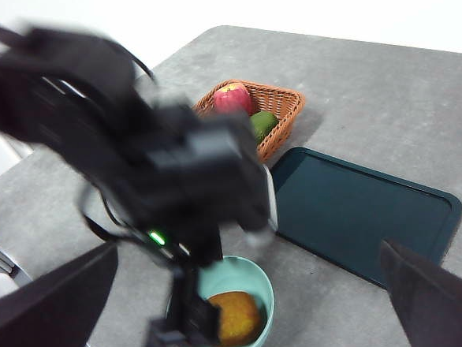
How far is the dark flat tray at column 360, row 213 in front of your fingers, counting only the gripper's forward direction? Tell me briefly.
32.5cm from the fingertips.
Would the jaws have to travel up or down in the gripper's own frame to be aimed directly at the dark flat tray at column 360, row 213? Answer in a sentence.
Move the gripper down.
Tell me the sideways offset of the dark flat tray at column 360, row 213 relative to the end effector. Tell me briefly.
15.3cm right, approximately.
